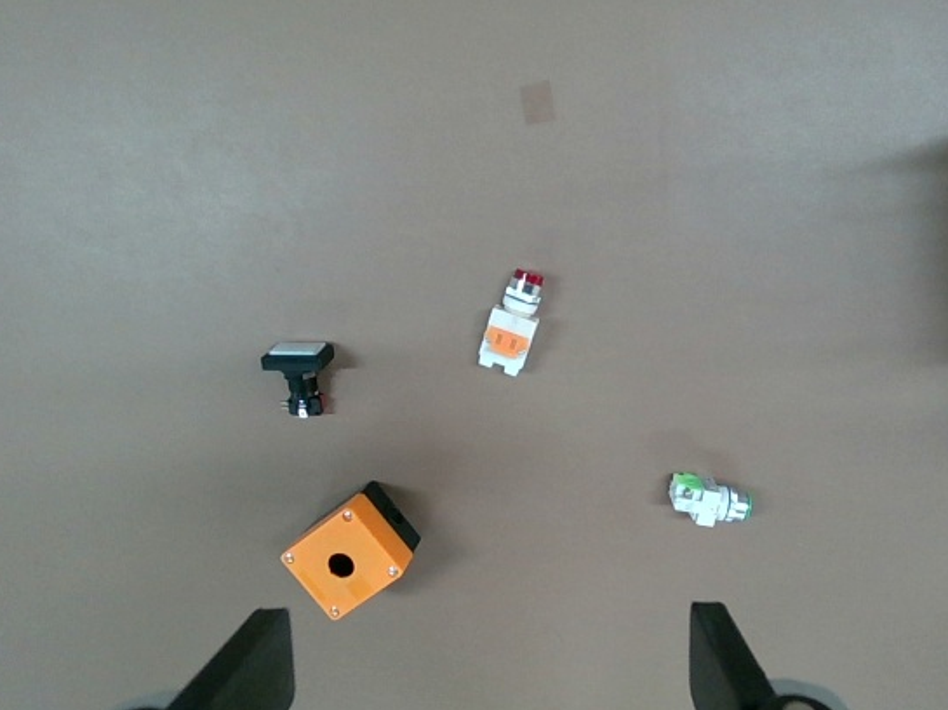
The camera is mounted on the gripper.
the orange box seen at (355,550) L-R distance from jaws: 5.4 in left
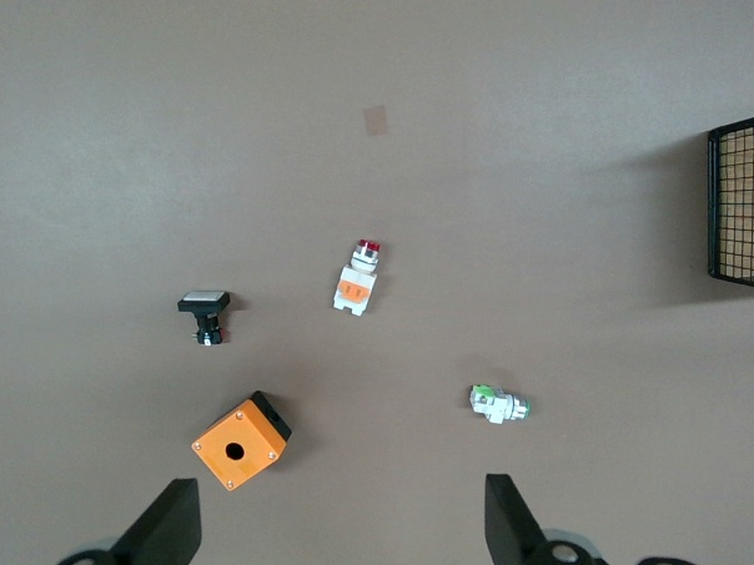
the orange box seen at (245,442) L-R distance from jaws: 5.4 in left
